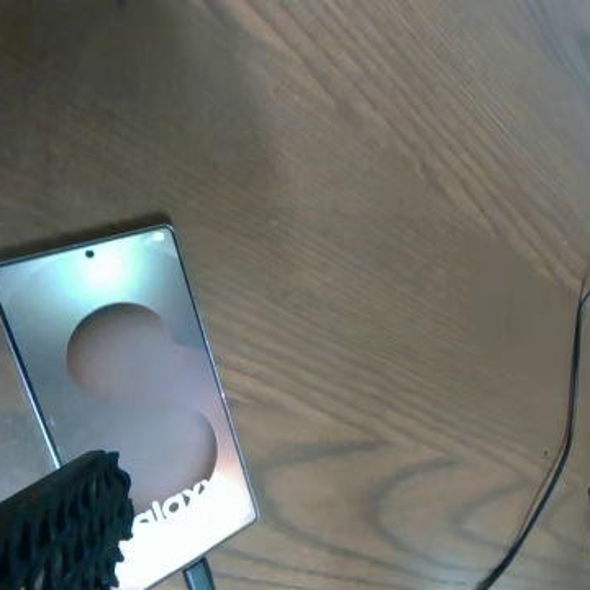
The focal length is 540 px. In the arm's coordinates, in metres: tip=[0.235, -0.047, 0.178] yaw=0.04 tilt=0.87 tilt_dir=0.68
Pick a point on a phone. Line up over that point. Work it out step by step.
Phone: pixel (95, 302)
Where the gripper would land: (78, 376)
Error right in the image ~ 0.004 m
Error up in the image ~ 0.033 m
Image right, in the arm's axes = (cos(yaw), sin(yaw)) = (cos(0.04), sin(0.04)) = (0.999, 0.040)
Image up, in the arm's axes = (-sin(yaw), cos(yaw)) = (-0.040, 0.999)
Move = error right * image right + error up * image up = 0.004 * (0.999, 0.040) + 0.033 * (-0.040, 0.999) = (0.003, 0.033) m
Target = tip + move = (0.235, -0.047) + (0.003, 0.033) = (0.238, -0.014) m
Distance to move = sqrt(0.003**2 + 0.033**2) = 0.033 m
Lined up already (within 0.02 m)? 0.033 >= 0.02, so no
